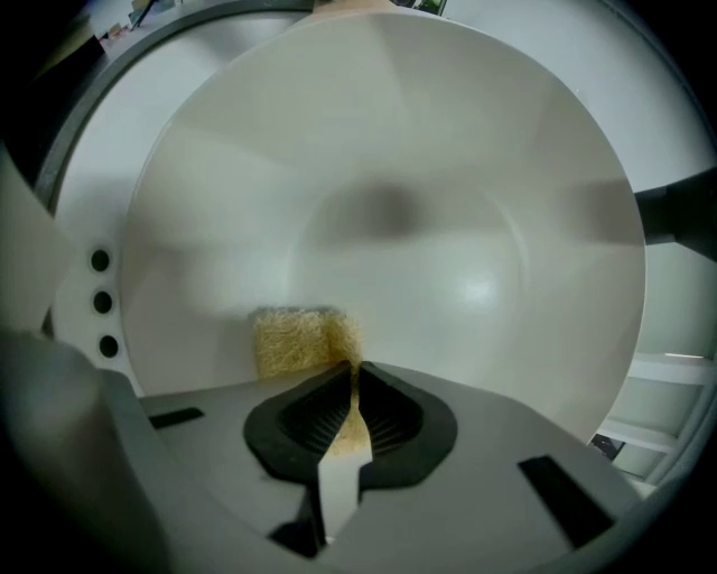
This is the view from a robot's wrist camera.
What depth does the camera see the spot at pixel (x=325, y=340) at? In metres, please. 0.111 m
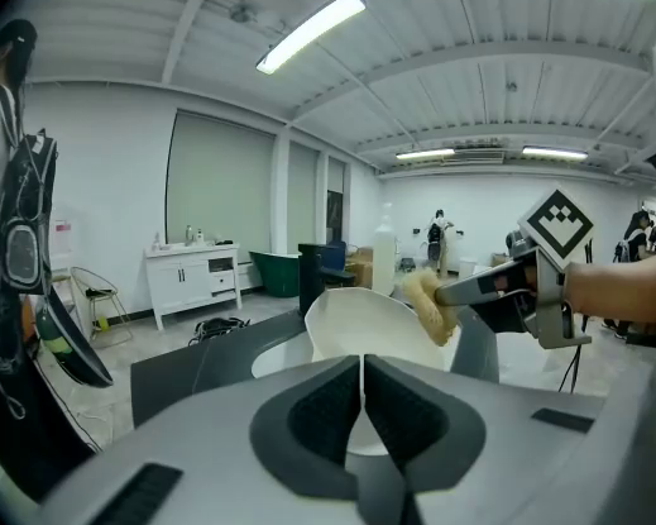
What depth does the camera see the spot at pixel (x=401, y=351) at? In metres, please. 0.419 m
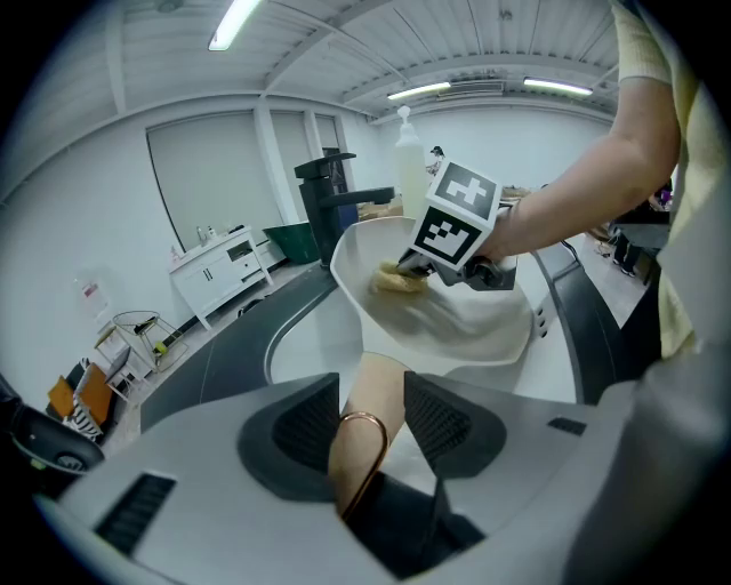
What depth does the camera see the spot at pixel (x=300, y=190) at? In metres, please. 0.244 m
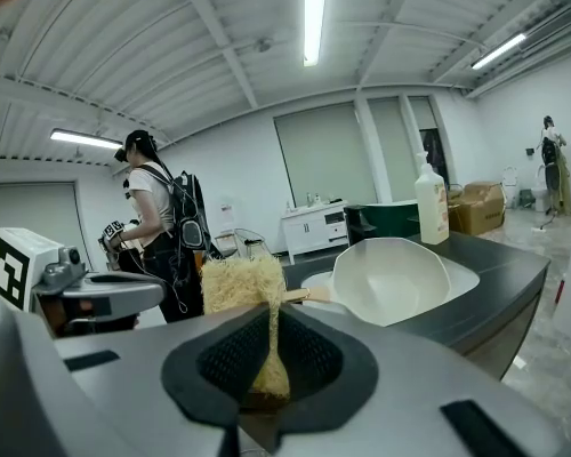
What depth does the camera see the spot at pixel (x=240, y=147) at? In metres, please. 2.997 m
